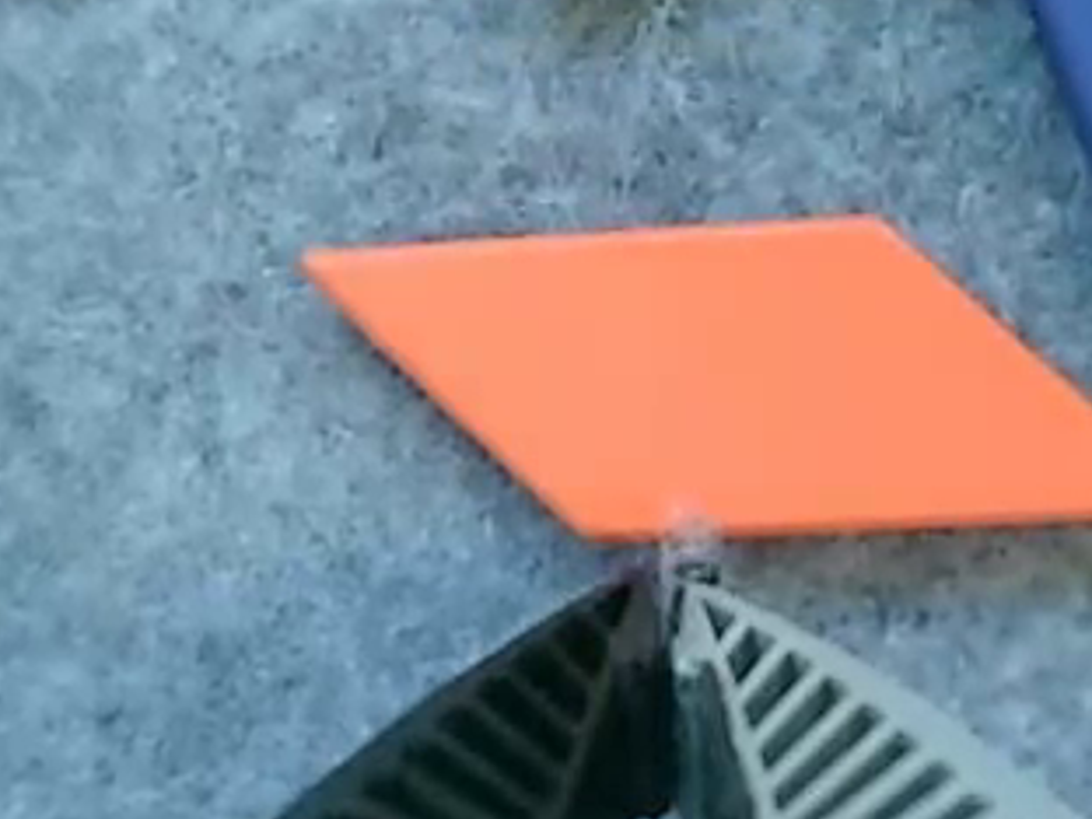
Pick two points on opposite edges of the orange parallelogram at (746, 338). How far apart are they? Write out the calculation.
Real size ≈ 2.5 cm
Edges: (742, 225), (755, 536)
Size in pixels = √((755 − 742)² + (536 − 225)²) = 311 px
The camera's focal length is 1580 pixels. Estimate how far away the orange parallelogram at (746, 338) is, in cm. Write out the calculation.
Depth = focal length × real size ÷ size in pixels = 1580 × 2.5 ÷ 311 = 12.7 cm
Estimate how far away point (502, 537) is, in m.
0.14
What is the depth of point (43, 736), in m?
0.14
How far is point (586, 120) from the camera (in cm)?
13.8
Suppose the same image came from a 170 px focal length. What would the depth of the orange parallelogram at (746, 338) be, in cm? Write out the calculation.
Depth = focal length × real size ÷ size in pixels = 170 × 2.5 ÷ 311 = 1.4 cm
